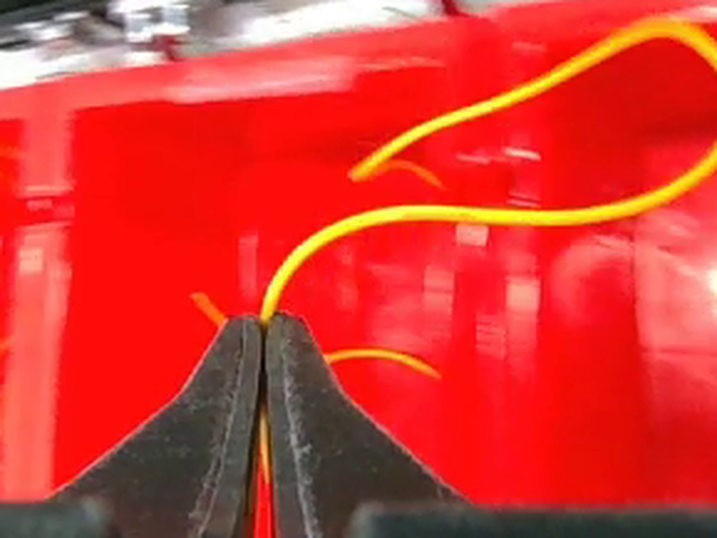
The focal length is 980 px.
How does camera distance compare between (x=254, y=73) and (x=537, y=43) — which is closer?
(x=537, y=43)

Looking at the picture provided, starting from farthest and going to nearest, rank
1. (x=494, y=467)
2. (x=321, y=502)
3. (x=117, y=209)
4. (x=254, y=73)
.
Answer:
(x=117, y=209), (x=254, y=73), (x=494, y=467), (x=321, y=502)

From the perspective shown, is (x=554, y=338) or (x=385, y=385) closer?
(x=554, y=338)

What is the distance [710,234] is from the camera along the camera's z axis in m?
0.239

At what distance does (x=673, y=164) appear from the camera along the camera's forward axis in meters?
0.241

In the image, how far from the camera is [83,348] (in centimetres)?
23.9

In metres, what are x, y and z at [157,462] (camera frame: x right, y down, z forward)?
(-0.018, 0.018, 0.089)

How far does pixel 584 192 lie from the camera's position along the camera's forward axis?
8.08 inches

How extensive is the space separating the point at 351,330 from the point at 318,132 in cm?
7.7

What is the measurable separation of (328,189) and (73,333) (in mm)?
89

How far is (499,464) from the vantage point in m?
0.182

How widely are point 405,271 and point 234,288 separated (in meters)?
0.052

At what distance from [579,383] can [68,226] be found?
0.127 meters

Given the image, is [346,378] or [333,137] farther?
[346,378]

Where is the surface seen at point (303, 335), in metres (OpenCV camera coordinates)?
(-0.008, 0.009, 0.134)

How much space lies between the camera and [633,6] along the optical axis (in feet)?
0.574

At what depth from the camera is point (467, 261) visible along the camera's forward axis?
0.617ft

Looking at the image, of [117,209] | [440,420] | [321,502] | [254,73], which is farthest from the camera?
[440,420]

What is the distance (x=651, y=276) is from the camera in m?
0.244

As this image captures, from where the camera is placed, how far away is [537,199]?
0.183 metres

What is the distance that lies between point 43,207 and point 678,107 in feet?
0.504

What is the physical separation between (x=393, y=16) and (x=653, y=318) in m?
0.115

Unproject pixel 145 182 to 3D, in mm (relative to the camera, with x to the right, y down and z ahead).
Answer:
(-57, -23, 255)
